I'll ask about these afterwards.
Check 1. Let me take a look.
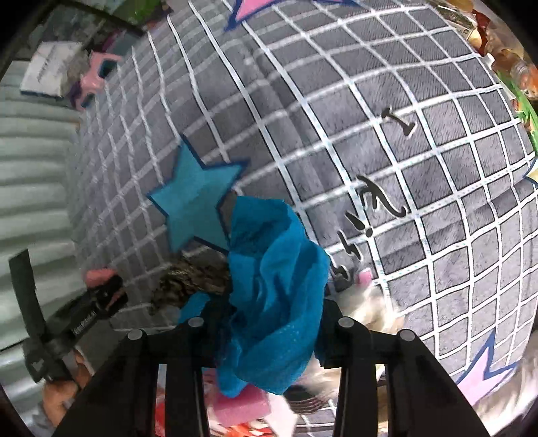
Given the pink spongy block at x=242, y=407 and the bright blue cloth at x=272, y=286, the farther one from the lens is the pink spongy block.
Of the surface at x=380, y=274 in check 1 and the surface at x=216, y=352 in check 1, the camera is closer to the surface at x=216, y=352 in check 1.
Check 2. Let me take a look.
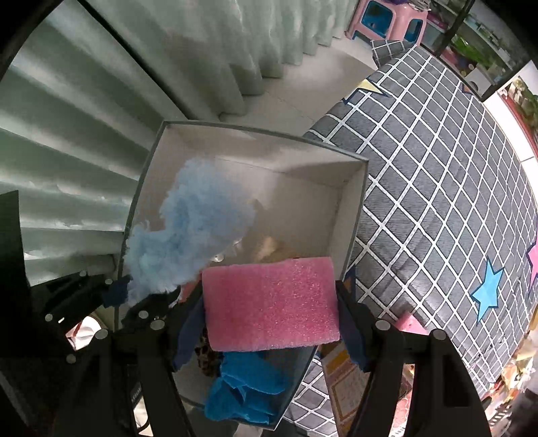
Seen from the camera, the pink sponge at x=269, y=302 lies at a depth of 0.100 meters.
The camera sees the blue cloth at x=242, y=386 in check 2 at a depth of 0.158 meters.
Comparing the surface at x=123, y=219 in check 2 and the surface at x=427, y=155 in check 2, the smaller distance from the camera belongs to the surface at x=427, y=155 in check 2.
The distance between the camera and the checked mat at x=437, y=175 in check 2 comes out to 0.242 meters.
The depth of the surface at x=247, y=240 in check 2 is 0.256 meters.
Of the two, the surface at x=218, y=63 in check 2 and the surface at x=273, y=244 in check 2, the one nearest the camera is the surface at x=273, y=244 in check 2.
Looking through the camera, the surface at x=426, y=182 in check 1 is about 0.121 meters away.
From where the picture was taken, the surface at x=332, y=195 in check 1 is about 0.144 meters away.
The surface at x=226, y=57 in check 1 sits 0.147 meters from the camera.
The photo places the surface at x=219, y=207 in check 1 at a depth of 0.175 meters.
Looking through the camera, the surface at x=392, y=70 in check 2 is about 0.251 meters away.
